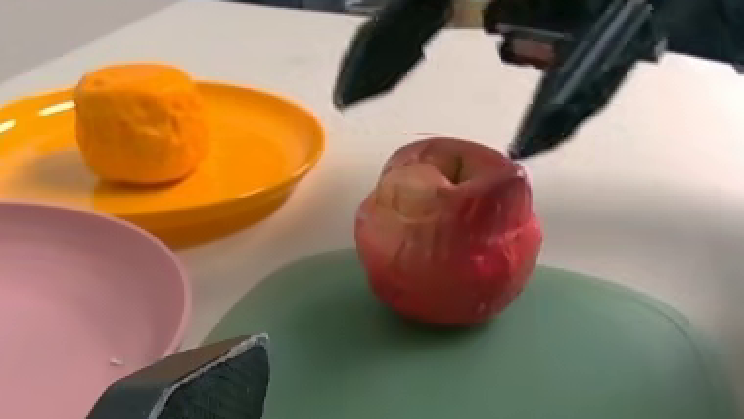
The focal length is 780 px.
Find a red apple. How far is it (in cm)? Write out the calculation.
Location: (451, 233)
Opposite edges: (401, 314), (498, 153)
Apparent span = sqrt((498 - 401)^2 + (314 - 153)^2) = 188 px
True span: about 7.4 cm
Depth = focal length * true span / apparent span = 780 * 7.4 / 188 = 30.7 cm
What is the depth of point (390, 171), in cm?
30.3
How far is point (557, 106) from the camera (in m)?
0.259
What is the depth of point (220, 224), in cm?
38.0
